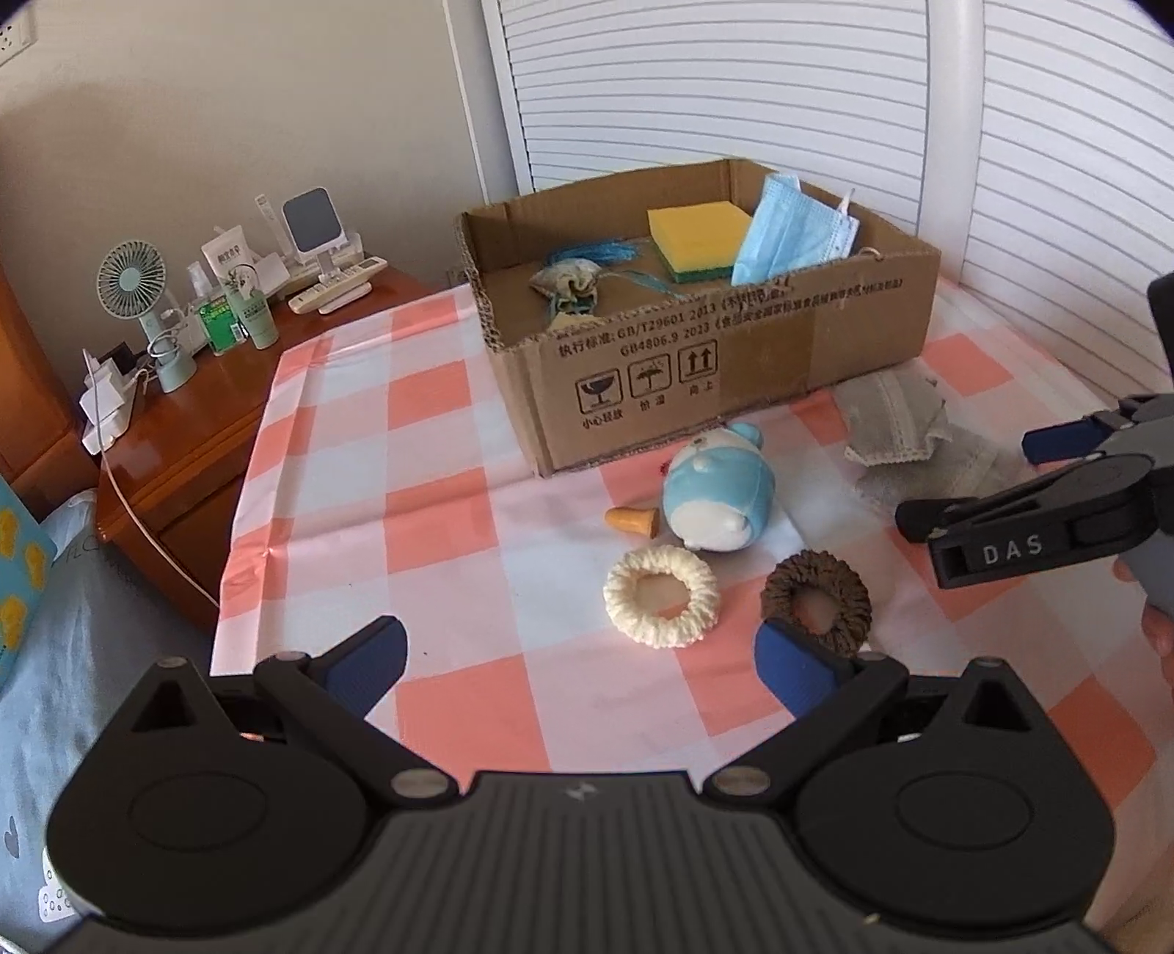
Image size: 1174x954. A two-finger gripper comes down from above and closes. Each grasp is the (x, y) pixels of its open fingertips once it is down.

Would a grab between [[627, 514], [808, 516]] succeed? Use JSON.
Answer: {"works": true}

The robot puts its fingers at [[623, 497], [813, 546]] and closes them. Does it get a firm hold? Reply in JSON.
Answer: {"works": true}

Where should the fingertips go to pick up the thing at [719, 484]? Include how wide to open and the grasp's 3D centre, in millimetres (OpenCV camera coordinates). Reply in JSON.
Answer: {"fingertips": [[644, 515], [783, 545]], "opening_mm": 58, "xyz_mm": [52, 16, 213]}

